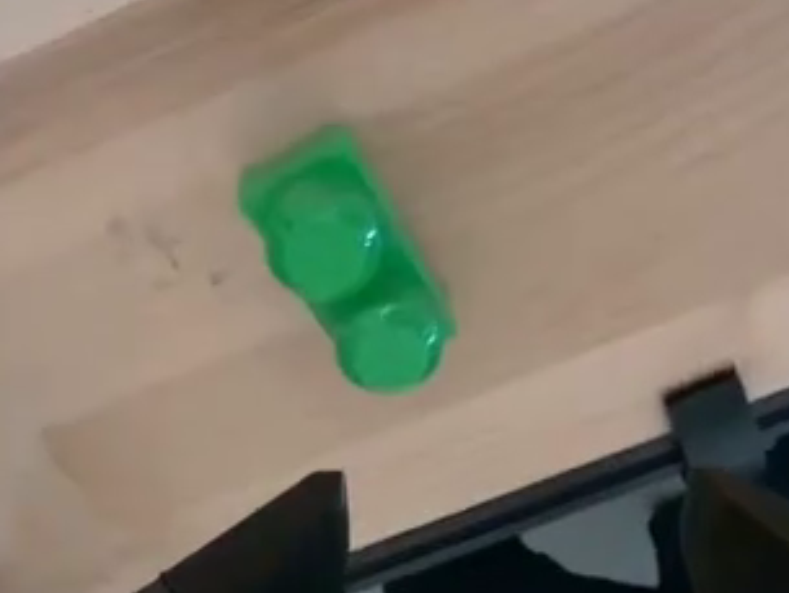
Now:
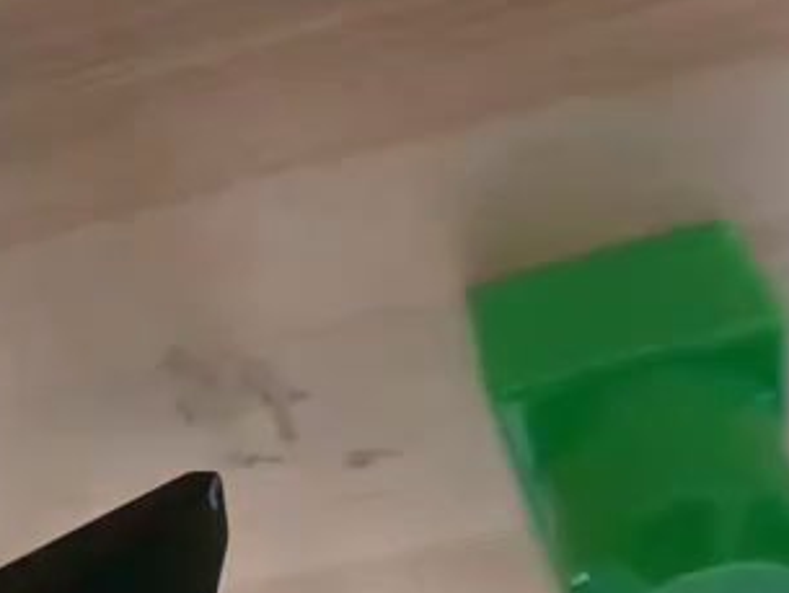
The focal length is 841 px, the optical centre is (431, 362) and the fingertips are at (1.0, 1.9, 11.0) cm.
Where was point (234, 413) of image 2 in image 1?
[145, 256]
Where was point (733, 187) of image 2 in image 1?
[332, 106]
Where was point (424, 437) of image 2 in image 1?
[243, 260]
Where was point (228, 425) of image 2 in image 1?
[144, 265]
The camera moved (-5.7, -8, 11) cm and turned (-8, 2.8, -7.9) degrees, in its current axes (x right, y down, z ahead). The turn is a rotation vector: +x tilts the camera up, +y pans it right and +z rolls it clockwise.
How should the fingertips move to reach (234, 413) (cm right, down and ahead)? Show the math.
In image 1: (145, 256)
Lens distortion: small
With the camera's turn undone = (145, 256) rotated by (8, -2.8, 7.9) degrees = (115, 87)
Shift in y = 87 - 413 = -326 px
Pixels from centre = 87 - 362 = -275 px
Depth = (focal length · move down - pixels from centre · move ahead) / shift = (841 · (-8) - (-275) · 11) / (-326) = (-6728 - (-3025)) / (-326) = -3703 / (-326) = 11.4 cm
Right of the camera = (x - centre x) · depth / focal length = (234 - 431) · 11.4 / 841 = -2.7 cm
Down from the camera = (y - centre y) · depth / focal length = (413 - 362) · 11.4 / 841 = 0.7 cm
From the fingertips = (right, down, depth) - fingertips = (-2.7, 0.7, 11.4) - (1.0, 1.9, 11.0) = (-3.7, -1.2, 0.4) cm
Is that point where the fingertips would close? maybe
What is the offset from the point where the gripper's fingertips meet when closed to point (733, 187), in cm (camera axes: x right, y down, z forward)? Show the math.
In image 1: (332, 106)
Lens distortion: small
With the camera's turn undone = (332, 106) rotated by (8, -2.8, 7.9) degrees = (330, -46)
Shift in x = 330 - 733 = -403 px
Pixels from centre = 330 - 431 = -101 px
Depth = (focal length · move right - pixels from centre · move ahead) / shift = (841 · (-5.7) - (-101) · 11) / (-403) = (-4793.7 - (-1111)) / (-403) = -3682.7 / (-403) = 9.1 cm
Right of the camera = (x - centre x) · depth / focal length = (733 - 431) · 9.1 / 841 = 3.3 cm
Down from the camera = (y - centre y) · depth / focal length = (187 - 362) · 9.1 / 841 = -1.9 cm
From the fingertips = (right, down, depth) - fingertips = (3.3, -1.9, 9.1) - (1.0, 1.9, 11.0) = (2.3, -3.8, -1.9) cm
Is that point where the fingertips would close? no
